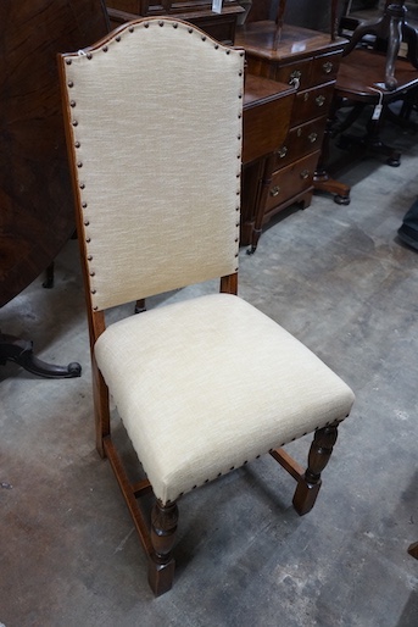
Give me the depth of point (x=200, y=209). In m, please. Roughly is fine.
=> Its depth is about 2.1 metres.
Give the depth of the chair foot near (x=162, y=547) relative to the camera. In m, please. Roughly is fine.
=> I'd estimate 1.9 metres.
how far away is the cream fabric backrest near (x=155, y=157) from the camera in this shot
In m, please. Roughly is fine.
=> Estimated at 1.9 metres.
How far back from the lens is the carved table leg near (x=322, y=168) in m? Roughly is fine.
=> Maybe 4.2 metres.
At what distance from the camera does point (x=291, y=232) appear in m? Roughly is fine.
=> The depth is 3.8 metres.
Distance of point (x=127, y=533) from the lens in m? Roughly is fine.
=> Close to 2.2 metres.
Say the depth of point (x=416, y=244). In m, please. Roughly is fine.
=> Roughly 3.7 metres from the viewpoint.
